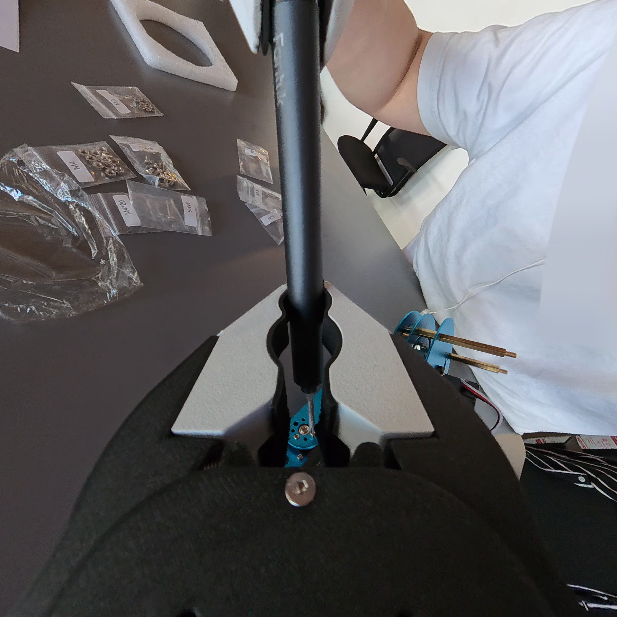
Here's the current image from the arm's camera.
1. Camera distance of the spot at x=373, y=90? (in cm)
34.5 cm
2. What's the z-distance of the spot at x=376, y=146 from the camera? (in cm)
225.8 cm
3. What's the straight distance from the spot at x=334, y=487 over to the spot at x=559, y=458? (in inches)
53.9 in
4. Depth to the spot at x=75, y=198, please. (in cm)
18.7 cm
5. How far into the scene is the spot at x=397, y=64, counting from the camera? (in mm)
323 mm
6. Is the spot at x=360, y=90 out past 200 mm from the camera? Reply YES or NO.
YES
